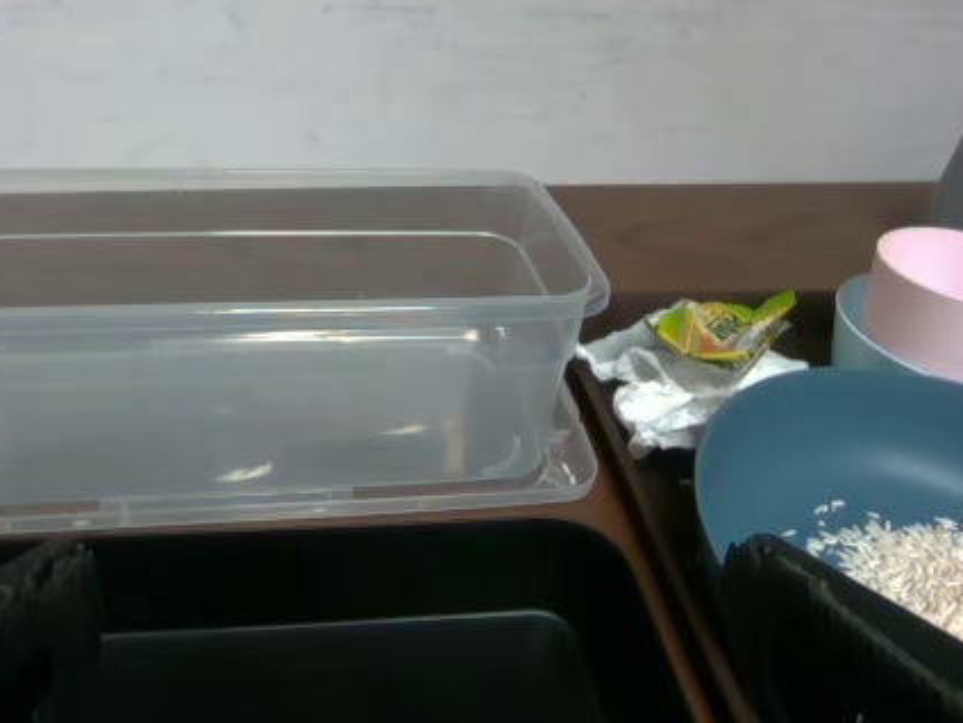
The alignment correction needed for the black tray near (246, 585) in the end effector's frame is 2.2 inches to the left and 4.9 inches down.
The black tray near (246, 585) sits 7.1 inches from the gripper's fingertips.
